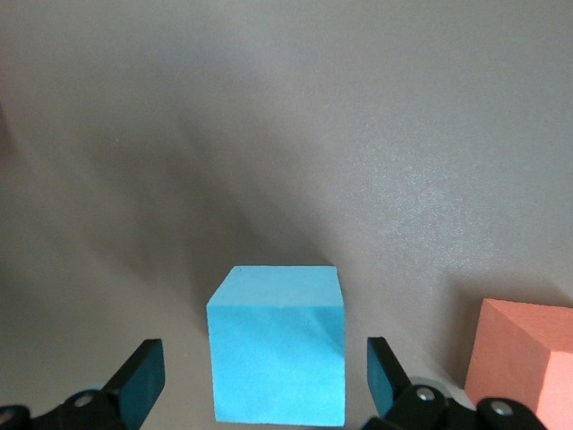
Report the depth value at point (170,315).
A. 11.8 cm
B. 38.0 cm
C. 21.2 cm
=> C. 21.2 cm
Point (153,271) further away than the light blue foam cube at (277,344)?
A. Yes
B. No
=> A. Yes
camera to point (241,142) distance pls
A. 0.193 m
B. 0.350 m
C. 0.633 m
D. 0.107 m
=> A. 0.193 m
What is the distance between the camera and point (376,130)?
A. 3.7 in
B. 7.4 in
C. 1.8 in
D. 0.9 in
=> B. 7.4 in
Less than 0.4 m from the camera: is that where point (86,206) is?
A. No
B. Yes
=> B. Yes
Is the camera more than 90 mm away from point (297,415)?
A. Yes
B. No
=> A. Yes
